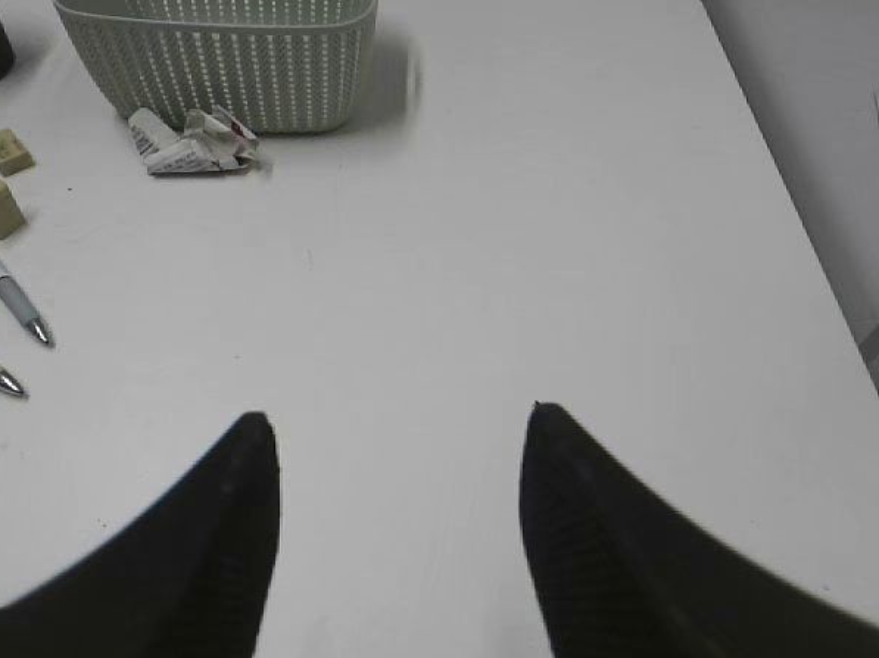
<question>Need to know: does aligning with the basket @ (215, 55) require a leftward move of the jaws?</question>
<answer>Yes</answer>
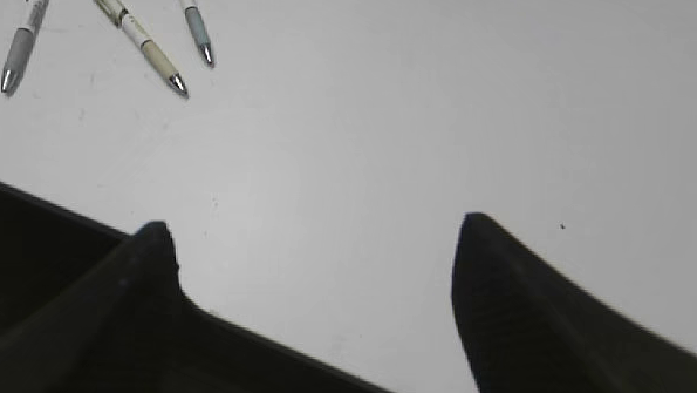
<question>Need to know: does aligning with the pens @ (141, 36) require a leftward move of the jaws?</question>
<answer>Yes</answer>
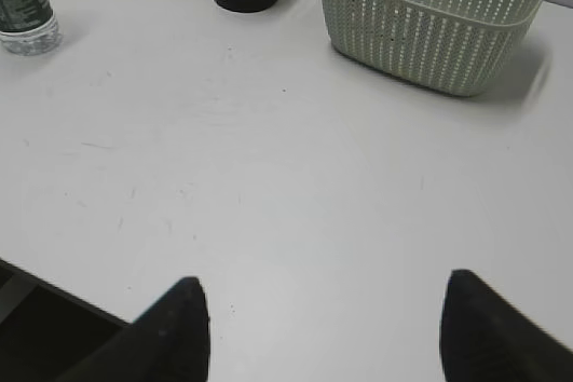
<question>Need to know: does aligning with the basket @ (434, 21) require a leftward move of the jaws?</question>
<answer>No</answer>
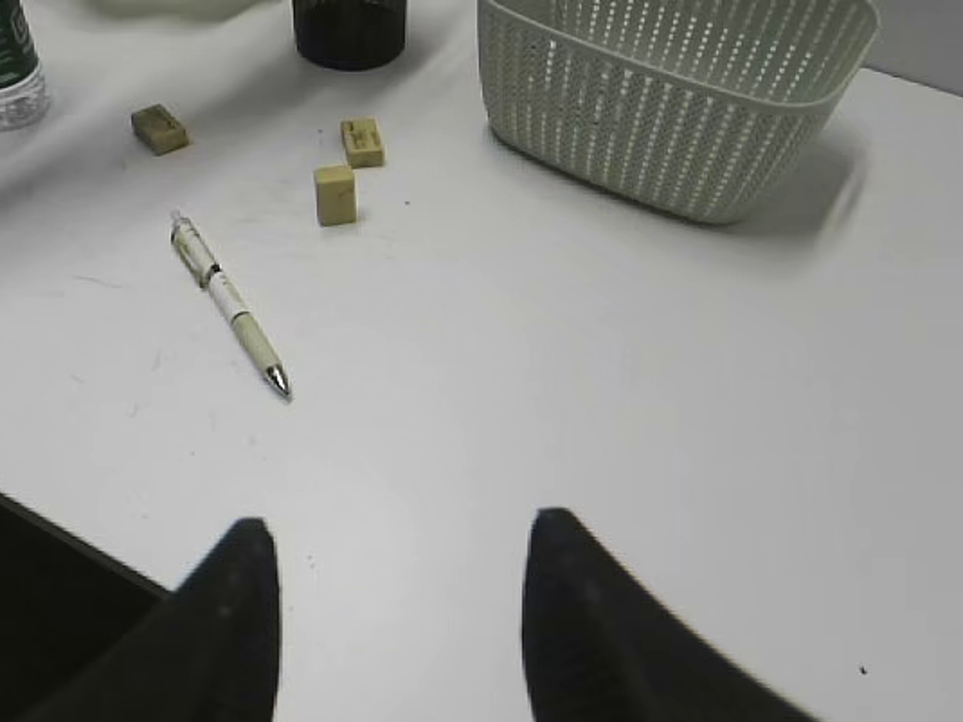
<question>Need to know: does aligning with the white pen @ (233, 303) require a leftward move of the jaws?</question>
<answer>Yes</answer>
